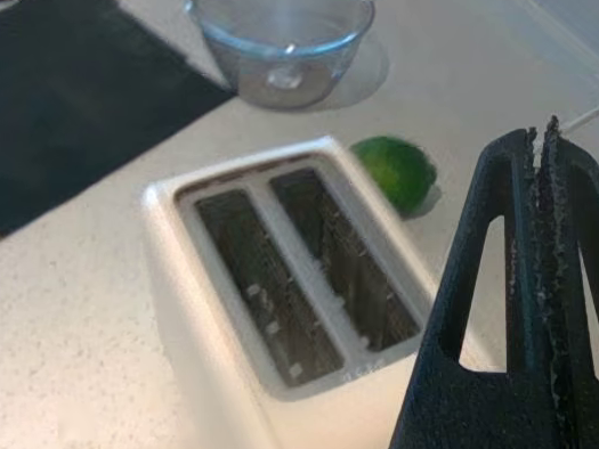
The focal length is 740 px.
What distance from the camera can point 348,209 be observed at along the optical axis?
1.369 feet

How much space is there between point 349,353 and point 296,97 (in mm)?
404

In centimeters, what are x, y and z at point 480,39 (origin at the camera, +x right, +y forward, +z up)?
(21.3, 82.9, 21.9)

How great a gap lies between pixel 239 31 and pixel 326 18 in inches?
3.44

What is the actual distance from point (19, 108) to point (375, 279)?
0.461 metres

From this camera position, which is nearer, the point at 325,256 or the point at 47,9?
the point at 325,256

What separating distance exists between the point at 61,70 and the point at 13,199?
0.172 metres

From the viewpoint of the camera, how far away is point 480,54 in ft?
2.662

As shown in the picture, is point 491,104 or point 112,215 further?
point 491,104

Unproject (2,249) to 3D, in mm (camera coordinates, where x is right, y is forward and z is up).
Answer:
(-218, 613, -17)

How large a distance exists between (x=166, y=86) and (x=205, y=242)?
0.384 metres

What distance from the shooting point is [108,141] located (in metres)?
0.694

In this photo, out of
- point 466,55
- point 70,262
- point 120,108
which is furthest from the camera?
point 466,55

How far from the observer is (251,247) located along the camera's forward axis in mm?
401

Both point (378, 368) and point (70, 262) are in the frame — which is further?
point (70, 262)

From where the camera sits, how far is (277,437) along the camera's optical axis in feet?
1.066

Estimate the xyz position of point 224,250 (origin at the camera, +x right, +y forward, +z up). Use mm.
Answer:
(-36, 399, -13)

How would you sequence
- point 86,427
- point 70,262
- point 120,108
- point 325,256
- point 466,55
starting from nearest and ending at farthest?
point 325,256 < point 86,427 < point 70,262 < point 120,108 < point 466,55

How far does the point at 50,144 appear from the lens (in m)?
0.692

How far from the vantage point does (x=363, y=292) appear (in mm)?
379

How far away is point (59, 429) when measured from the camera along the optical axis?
0.513 m

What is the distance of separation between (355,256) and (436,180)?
300mm

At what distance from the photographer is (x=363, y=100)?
2.450 feet
